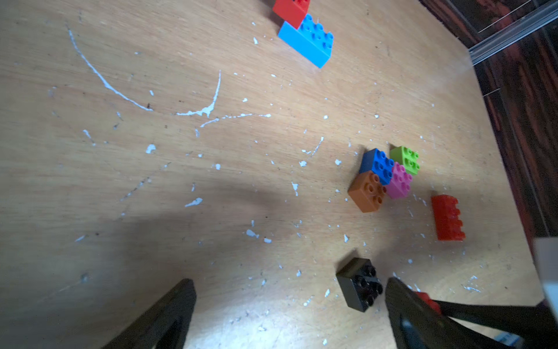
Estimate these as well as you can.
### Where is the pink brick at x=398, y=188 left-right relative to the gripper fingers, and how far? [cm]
14.0 centimetres to the right

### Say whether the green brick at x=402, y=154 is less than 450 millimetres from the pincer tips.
yes

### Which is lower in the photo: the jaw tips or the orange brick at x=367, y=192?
the jaw tips

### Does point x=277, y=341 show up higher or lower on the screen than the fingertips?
lower

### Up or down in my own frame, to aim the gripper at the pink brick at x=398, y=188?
down

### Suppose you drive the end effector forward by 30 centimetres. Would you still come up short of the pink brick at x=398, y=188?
no

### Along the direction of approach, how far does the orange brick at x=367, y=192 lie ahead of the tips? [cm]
11.7 centimetres

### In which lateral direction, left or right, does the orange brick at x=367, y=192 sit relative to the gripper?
right

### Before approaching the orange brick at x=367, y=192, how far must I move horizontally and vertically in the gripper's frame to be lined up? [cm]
8.8 centimetres to the right and 2.0 centimetres down

